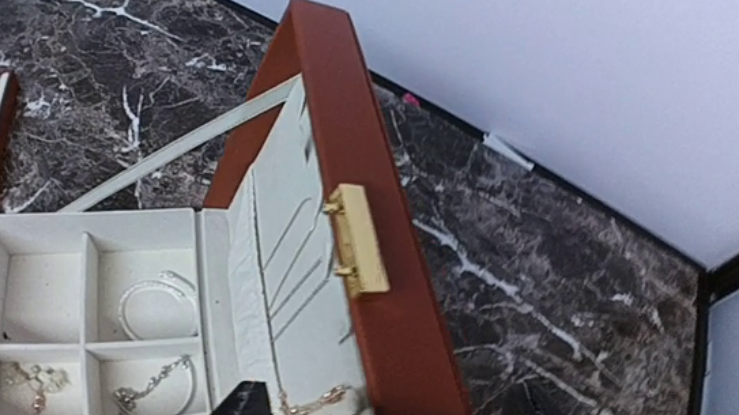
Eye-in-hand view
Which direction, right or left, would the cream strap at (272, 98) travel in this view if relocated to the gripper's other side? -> Right.
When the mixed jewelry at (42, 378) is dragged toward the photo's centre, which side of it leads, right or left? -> Right.
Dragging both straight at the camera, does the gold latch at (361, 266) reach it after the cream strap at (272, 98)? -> No.
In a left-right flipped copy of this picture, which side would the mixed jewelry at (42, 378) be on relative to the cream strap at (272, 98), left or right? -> Right.
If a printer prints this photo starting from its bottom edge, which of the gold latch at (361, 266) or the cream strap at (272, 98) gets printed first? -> The gold latch.
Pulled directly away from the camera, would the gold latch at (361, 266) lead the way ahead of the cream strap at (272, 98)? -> No.
